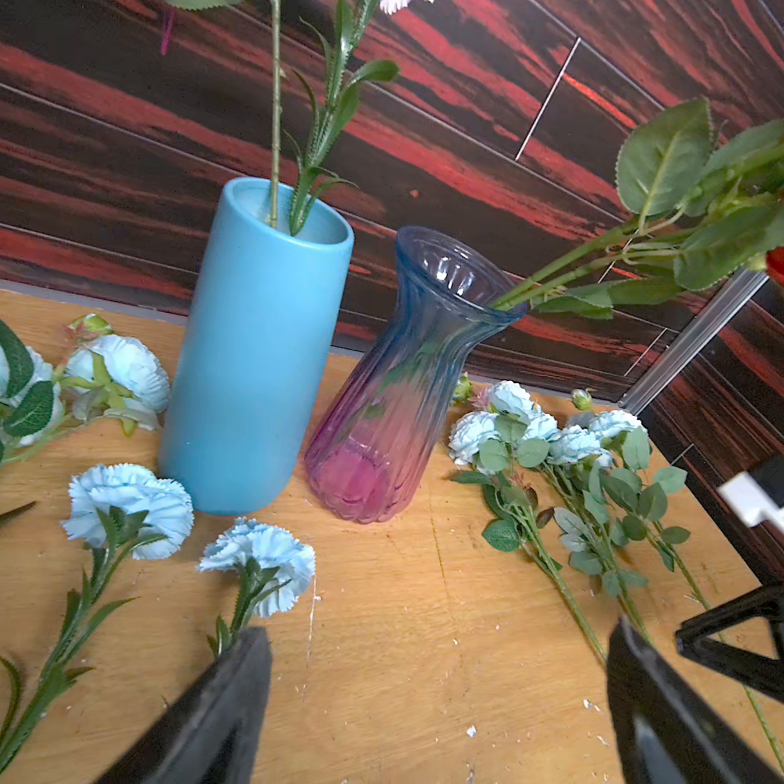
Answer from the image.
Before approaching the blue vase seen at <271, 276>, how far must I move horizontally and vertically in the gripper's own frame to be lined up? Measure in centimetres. Move 8.2 cm to the left and 3.7 cm up.
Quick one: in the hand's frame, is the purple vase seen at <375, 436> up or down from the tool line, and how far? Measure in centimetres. Move 8.7 cm down.
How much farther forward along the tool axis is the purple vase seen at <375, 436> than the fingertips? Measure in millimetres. 221 mm forward.
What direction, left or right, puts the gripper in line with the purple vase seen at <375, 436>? Going by the photo, left.
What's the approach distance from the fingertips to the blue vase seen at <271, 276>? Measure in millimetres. About 170 mm along the axis.
